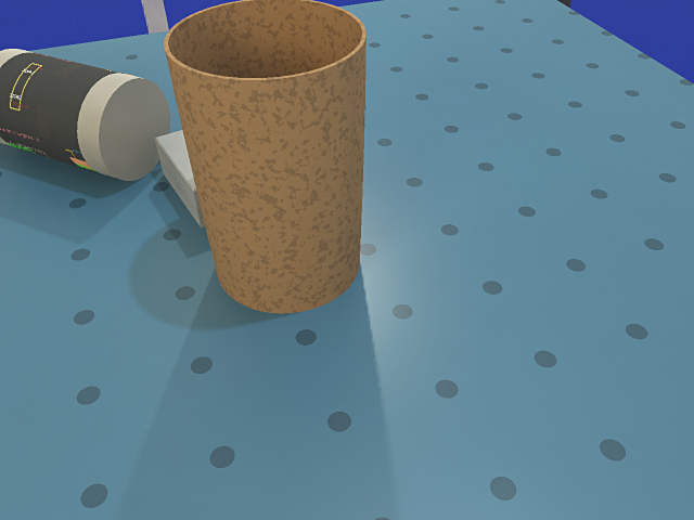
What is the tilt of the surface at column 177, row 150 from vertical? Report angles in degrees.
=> 90°.
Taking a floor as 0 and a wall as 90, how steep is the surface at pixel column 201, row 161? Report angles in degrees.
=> 89°.
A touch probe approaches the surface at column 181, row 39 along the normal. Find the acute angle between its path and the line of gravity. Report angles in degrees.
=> 89°.
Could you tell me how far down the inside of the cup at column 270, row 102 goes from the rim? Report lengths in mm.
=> 113 millimeters.
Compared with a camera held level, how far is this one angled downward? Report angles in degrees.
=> 42°.
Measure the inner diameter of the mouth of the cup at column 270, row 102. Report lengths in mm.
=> 74 millimeters.
